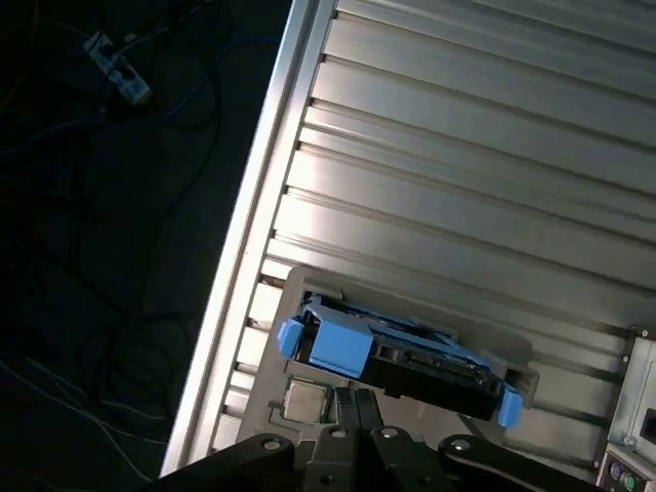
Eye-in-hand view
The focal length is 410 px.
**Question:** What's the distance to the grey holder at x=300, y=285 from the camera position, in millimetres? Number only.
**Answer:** 335

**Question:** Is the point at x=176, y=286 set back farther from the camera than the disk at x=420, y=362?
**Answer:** yes

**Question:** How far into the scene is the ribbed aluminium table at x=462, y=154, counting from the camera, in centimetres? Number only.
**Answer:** 35.0

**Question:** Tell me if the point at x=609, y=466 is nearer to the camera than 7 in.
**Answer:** no

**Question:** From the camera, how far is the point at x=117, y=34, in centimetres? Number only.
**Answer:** 116.1

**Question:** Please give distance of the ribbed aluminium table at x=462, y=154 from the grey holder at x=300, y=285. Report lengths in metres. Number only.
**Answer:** 0.179

